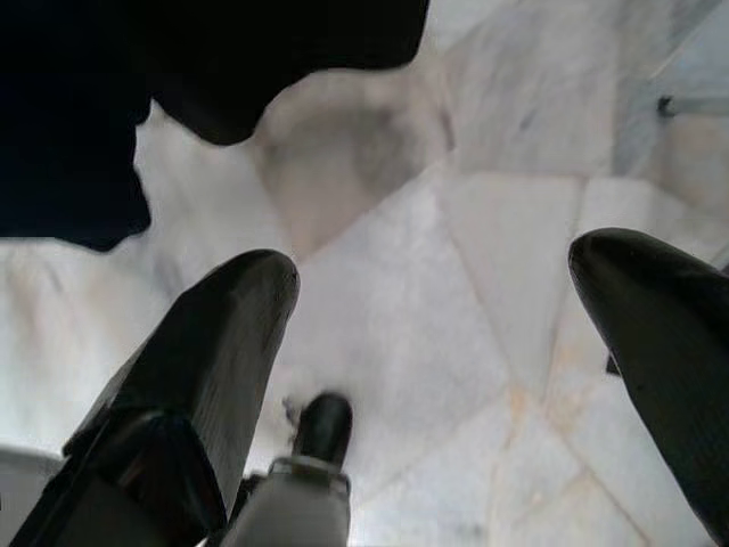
the point at (187, 236) depth estimate = 651 mm
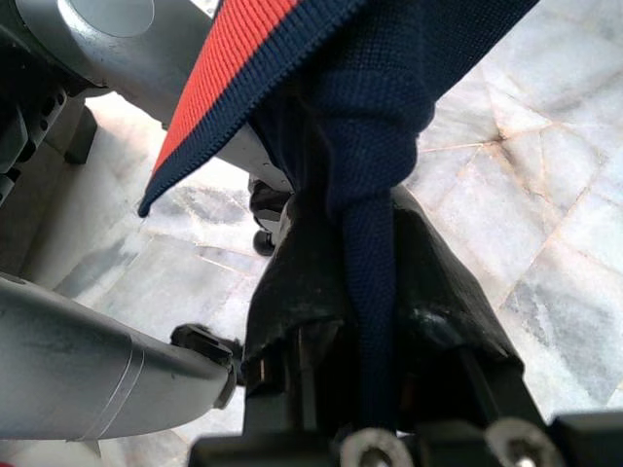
the point at (597, 393) depth estimate = 704 mm
